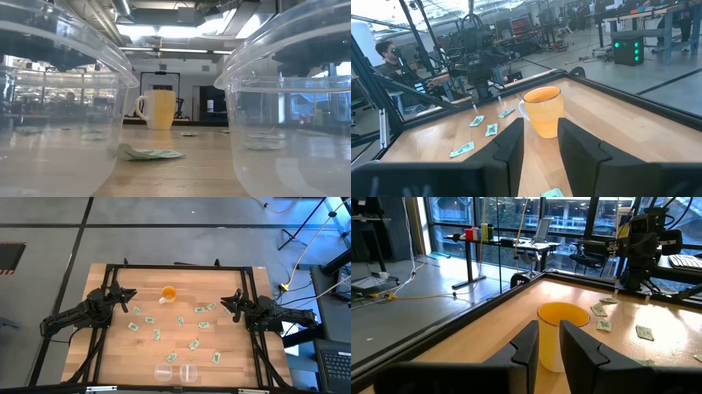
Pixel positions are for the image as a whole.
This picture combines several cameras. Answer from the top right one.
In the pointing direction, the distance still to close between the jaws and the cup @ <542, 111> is 24.6 centimeters.
